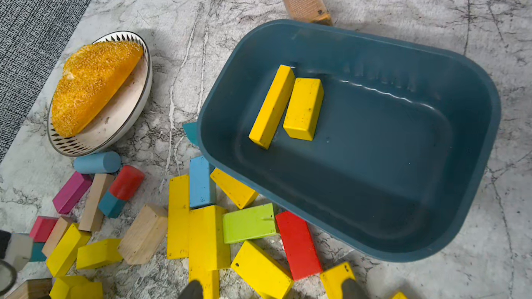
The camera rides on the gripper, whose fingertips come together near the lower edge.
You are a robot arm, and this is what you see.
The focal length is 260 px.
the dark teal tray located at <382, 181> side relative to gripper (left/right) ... right
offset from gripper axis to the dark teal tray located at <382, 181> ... right by 10.7cm, down by 5.1cm
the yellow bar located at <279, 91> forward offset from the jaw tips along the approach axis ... 22.7cm
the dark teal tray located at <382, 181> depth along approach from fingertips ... 15.3cm
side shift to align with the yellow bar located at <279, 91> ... right by 0.7cm
